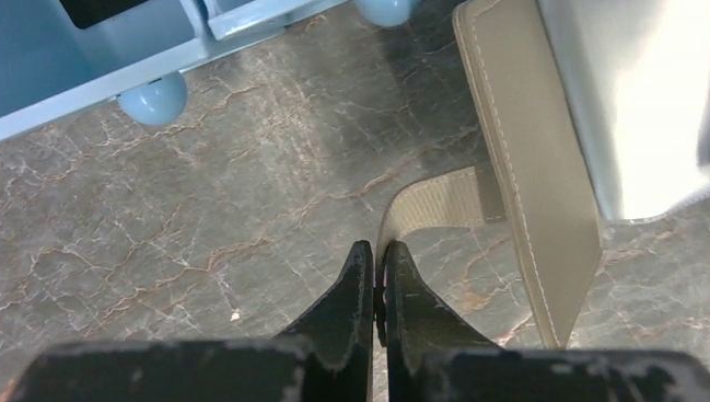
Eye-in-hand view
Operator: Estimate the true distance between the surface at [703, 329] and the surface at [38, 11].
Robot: 29.6 centimeters
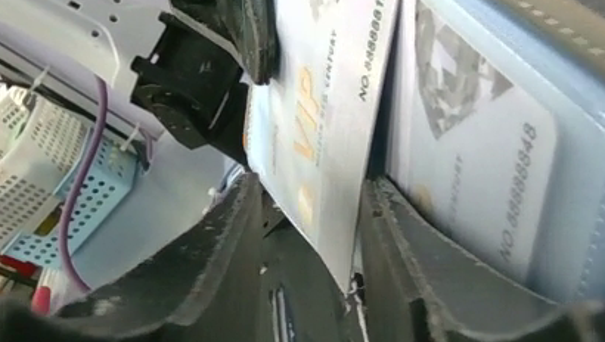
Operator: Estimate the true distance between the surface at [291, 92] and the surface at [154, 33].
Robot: 35.2 centimeters
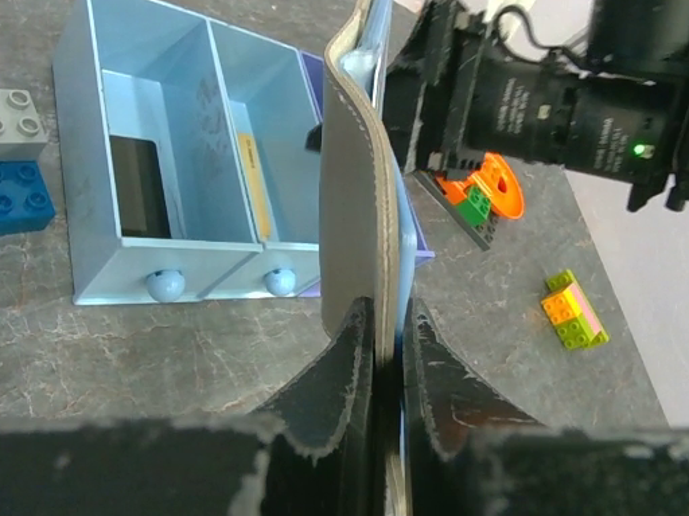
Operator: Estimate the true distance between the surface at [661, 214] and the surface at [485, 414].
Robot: 85.8 centimeters
